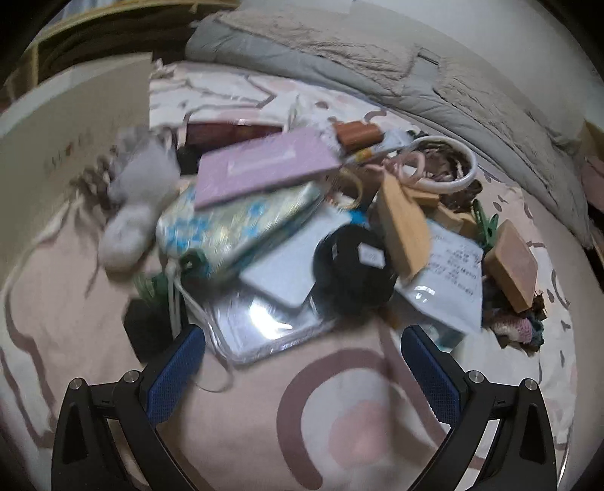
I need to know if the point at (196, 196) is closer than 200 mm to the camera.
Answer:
Yes.
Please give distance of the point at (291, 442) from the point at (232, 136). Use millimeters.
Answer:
219 mm.
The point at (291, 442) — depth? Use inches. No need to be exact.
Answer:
3 in.
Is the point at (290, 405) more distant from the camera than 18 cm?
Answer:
No.
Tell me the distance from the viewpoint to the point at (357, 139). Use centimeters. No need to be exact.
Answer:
21 cm.
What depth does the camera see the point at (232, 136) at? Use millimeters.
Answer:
175 mm.
